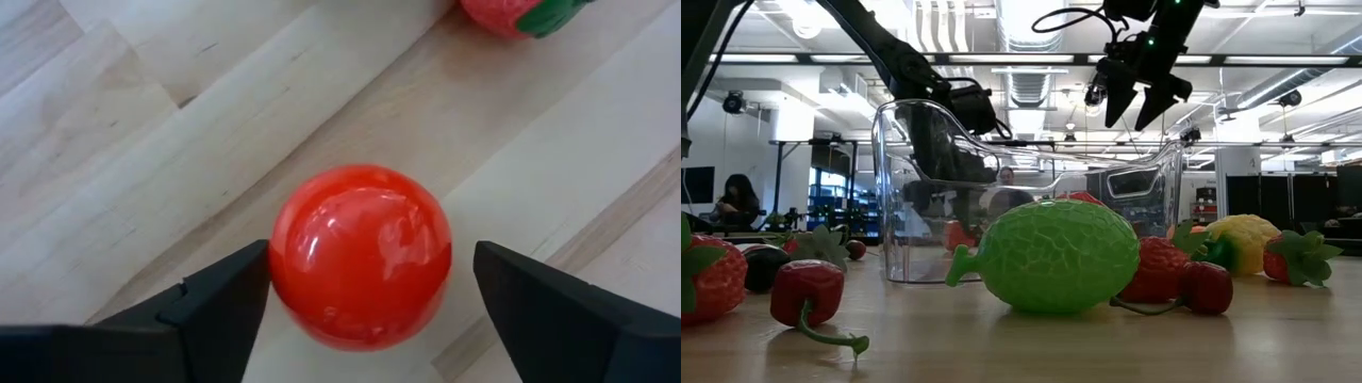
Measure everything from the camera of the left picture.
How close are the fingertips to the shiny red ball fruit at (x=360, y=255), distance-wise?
1.0 inches
